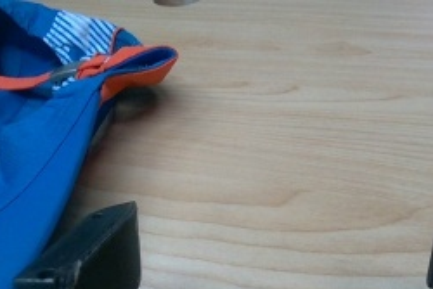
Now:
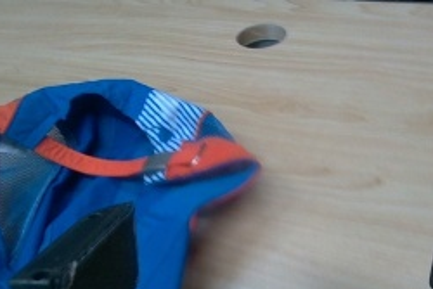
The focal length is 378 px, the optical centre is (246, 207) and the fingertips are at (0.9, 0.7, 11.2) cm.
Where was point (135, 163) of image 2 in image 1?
[42, 77]
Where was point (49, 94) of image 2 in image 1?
out of view
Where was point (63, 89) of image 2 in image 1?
out of view
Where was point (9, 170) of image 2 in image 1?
out of view
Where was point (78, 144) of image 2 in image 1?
out of view
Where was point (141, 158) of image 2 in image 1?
[48, 72]
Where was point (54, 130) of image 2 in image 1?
out of view
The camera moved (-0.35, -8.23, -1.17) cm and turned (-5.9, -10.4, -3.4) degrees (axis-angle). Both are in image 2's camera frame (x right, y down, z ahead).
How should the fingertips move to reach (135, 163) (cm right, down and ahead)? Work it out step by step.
Match in image 1: (42, 77)
Lens distortion: small
Without the rotation = (42, 77) rotated by (5.9, 10.4, 3.4) degrees = (126, 34)
Shift in y = 34 - 163 = -129 px
Pixels from centre = 34 - 207 = -173 px
Depth = (focal length * move down - pixels from centre * move ahead) / shift = (378 * (-8.23) - (-173) * (-1.17)) / (-129) = (-3110.94 - 202.41) / (-129) = -3313.35 / (-129) = 25.7 cm
Right of the camera = (x - centre x) * depth / focal length = (135 - 246) * 25.7 / 378 = -7.5 cm
Down from the camera = (y - centre y) * depth / focal length = (163 - 207) * 25.7 / 378 = -3.0 cm
Offset = (right, down, depth) - fingertips = (-7.5, -3.0, 25.7) - (0.9, 0.7, 11.2) = (-8.4, -3.7, 14.5) cm
Between the fingers? no
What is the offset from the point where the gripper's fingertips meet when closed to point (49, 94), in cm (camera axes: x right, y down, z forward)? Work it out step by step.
Match in image 1: out of view, so can't triangulate
Estimated depth ≈ 26.8 cm
Right of the camera ≈ -14.1 cm
Down from the camera ≈ -8.1 cm
Offset = (right, down, depth) - fingertips = (-14.1, -8.1, 26.8) - (0.9, 0.7, 11.2) = (-15.0, -8.8, 15.6) cm
Between the fingers? no
